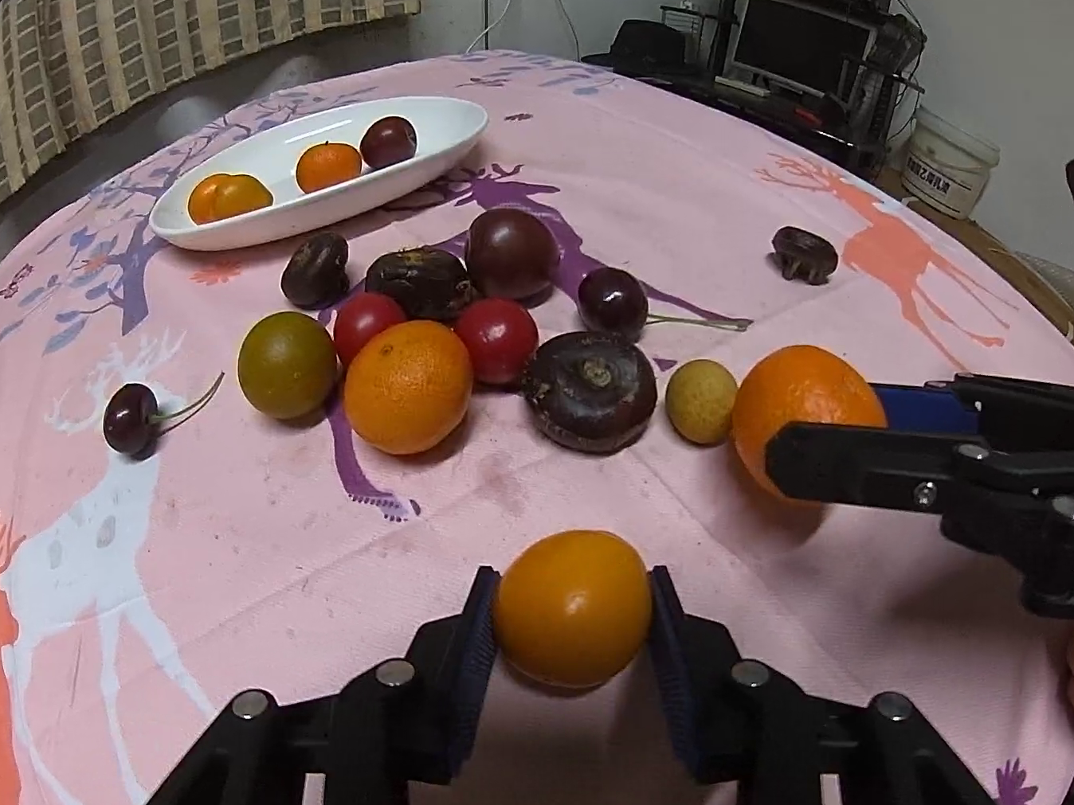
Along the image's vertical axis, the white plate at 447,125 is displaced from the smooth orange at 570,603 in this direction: up.
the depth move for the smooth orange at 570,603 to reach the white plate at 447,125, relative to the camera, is farther
